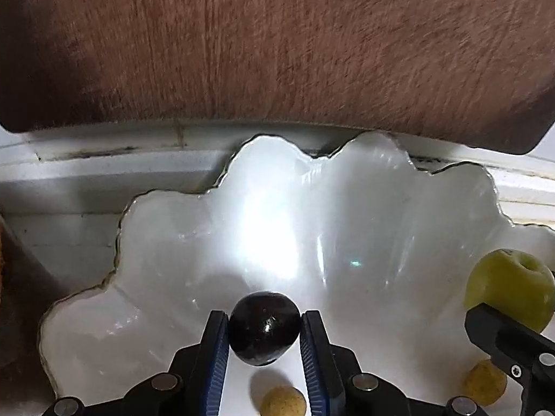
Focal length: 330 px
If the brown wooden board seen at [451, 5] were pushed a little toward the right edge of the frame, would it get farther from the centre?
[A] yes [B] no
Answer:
[A]
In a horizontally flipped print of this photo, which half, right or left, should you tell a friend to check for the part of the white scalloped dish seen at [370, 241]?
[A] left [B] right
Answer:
[A]
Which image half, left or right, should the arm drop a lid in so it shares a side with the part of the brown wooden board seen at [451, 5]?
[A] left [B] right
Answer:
[B]
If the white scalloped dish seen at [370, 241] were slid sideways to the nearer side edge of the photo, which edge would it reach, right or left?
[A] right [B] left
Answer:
[A]
